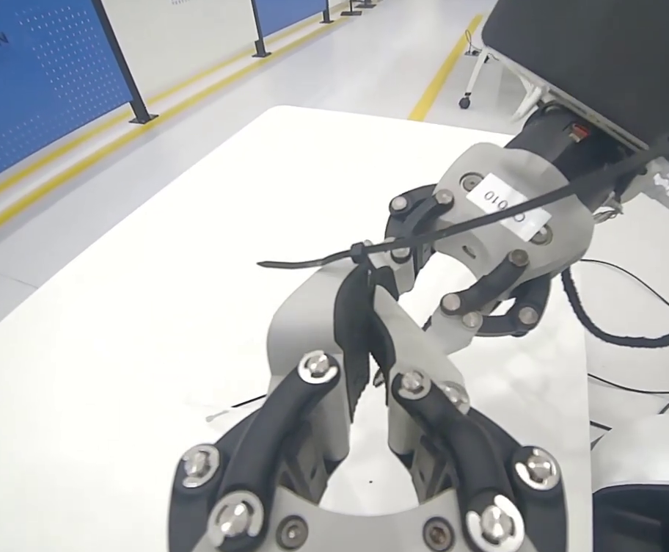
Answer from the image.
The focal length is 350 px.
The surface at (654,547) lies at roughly 43.5 centimeters from the camera.
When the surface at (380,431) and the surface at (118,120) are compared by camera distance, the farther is the surface at (118,120).
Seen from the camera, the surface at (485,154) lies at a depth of 16.2 centimeters.
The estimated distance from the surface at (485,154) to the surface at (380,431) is 22.1 centimeters.
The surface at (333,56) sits 303.1 centimeters from the camera.
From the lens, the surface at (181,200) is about 53.1 centimeters away.
